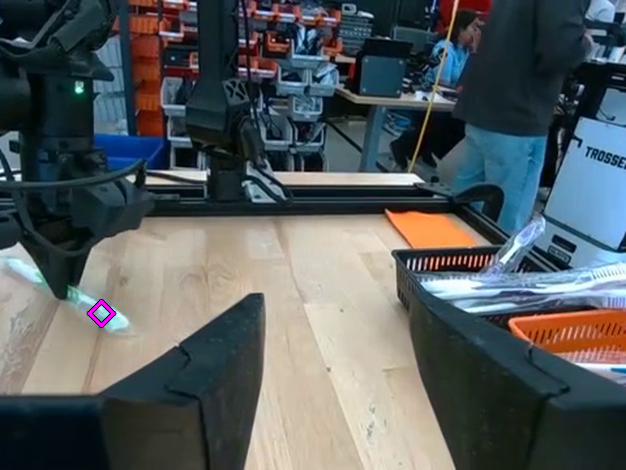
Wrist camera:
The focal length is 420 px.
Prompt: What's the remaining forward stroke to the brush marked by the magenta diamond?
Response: About 9.3 inches.

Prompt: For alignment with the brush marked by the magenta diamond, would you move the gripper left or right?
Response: Left.

